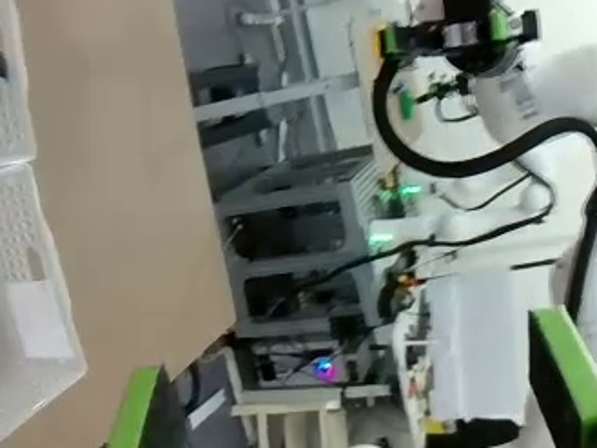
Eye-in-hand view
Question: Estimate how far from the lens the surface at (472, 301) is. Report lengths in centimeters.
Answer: 249.9 cm.

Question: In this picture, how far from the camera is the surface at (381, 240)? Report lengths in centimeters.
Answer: 252.3 cm.

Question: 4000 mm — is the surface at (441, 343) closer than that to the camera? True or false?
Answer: True.

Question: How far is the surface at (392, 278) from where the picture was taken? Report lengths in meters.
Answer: 2.604 m.

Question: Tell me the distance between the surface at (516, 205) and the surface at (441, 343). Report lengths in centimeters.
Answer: 79.0 cm.

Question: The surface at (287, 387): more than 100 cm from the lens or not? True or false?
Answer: True.

